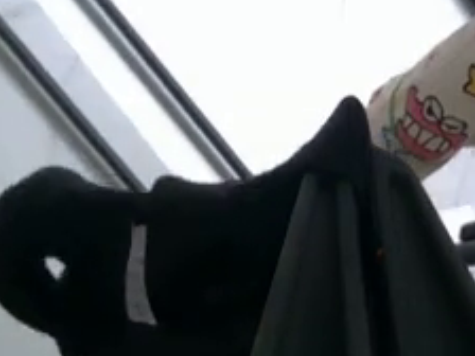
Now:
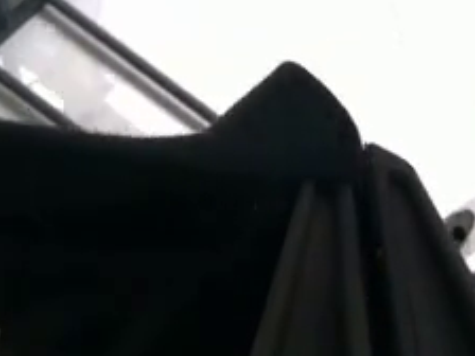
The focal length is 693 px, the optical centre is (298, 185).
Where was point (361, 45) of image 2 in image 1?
[303, 15]
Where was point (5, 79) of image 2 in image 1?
out of view
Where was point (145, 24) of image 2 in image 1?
out of view
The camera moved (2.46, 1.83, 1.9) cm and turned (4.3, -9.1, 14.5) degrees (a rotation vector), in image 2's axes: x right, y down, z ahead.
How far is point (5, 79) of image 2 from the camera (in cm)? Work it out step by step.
In image 1: out of view, so can't triangulate
Depth by eye ~ 97.4 cm
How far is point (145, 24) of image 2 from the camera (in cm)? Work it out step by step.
In image 1: out of view, so can't triangulate
Depth by eye ~ 105.8 cm
